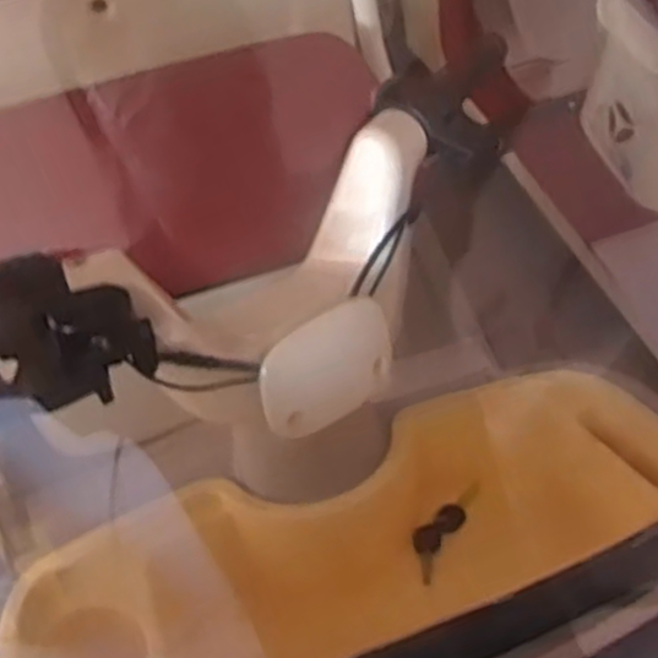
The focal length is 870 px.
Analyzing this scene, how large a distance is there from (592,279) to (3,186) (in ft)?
3.464

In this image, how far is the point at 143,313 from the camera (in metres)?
0.585

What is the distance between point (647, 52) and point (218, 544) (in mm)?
1155

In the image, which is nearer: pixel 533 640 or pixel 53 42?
pixel 533 640

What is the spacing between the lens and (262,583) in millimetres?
744

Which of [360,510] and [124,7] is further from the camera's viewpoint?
[124,7]

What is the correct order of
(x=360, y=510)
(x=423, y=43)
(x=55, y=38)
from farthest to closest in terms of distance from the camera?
(x=423, y=43) → (x=55, y=38) → (x=360, y=510)

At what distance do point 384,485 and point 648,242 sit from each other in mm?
967

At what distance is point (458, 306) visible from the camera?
1.573 m

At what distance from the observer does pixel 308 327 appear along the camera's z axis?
65.2cm

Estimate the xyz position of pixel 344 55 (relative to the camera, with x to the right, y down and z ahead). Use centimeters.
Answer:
(2.3, -40.3, 129.1)

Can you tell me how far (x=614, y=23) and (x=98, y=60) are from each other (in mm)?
910

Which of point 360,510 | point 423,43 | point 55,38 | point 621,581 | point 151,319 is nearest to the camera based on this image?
point 151,319

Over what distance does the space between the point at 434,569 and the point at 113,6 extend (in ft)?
3.934

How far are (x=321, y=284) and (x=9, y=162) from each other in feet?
2.199

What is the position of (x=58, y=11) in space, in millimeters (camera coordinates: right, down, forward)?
(-464, -543, 1503)

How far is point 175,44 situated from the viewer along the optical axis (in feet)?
5.344

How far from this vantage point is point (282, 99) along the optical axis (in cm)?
129.1

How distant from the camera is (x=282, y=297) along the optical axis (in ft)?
2.299

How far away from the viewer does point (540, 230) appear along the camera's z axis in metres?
1.719

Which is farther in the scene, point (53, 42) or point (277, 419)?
point (53, 42)

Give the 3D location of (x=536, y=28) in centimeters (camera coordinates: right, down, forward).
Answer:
(45.8, -66.3, 193.3)

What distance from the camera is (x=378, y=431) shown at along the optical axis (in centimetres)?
76.6
